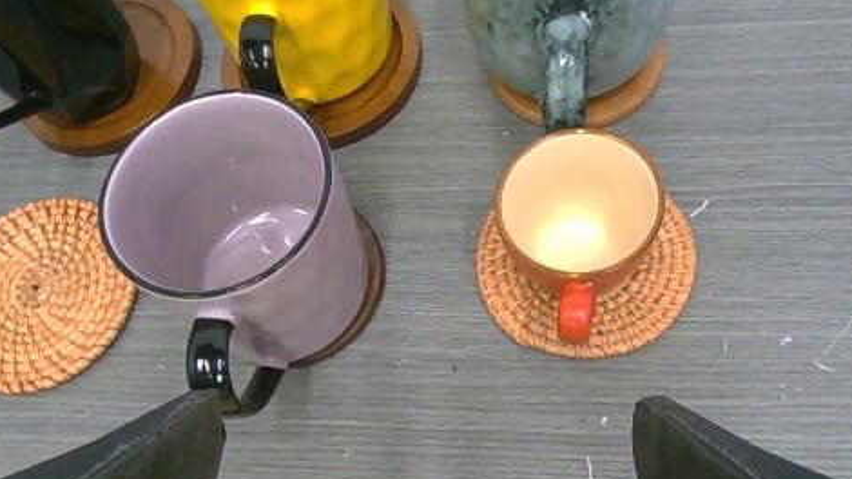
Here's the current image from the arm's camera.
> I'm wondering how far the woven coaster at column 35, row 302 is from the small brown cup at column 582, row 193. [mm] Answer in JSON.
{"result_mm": 275}
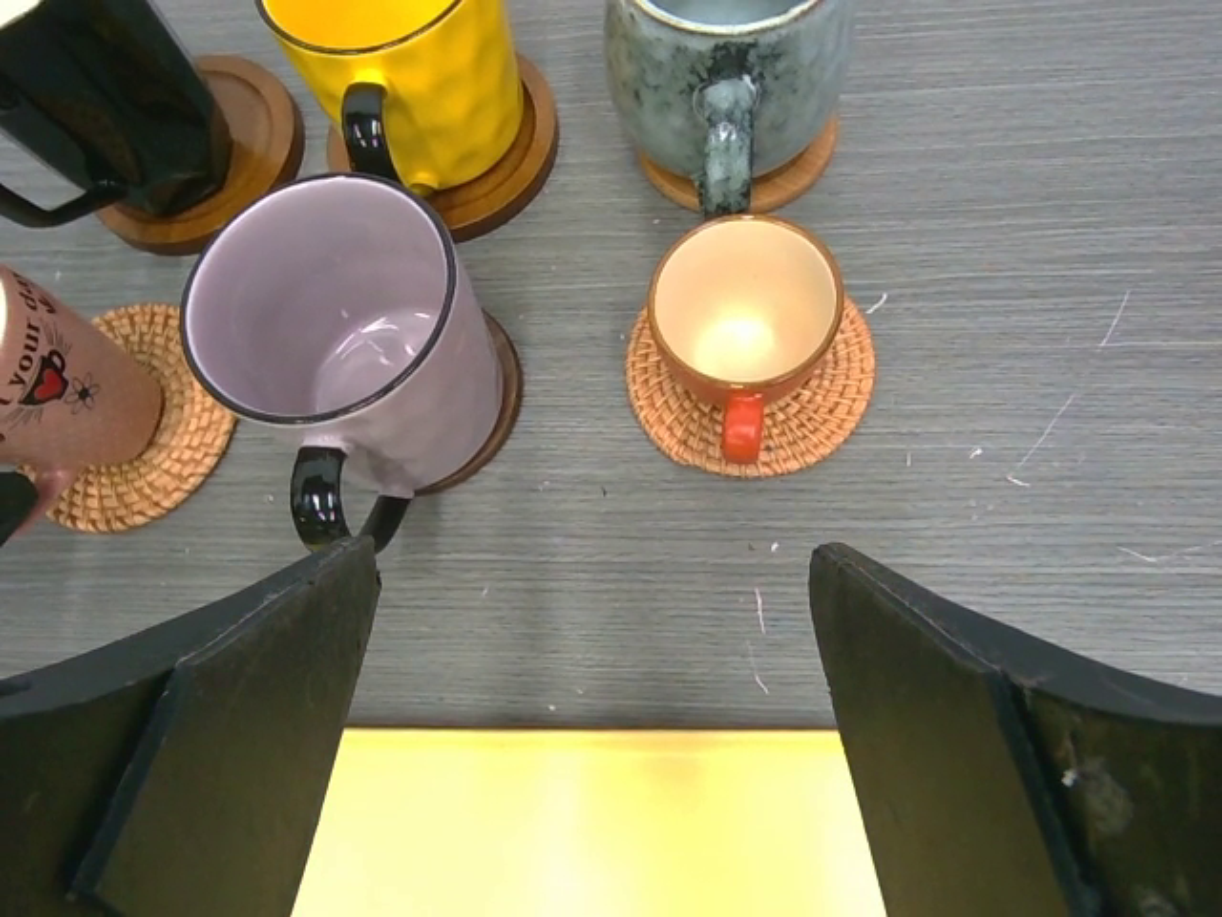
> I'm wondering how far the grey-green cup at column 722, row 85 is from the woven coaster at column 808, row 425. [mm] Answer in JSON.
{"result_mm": 126}
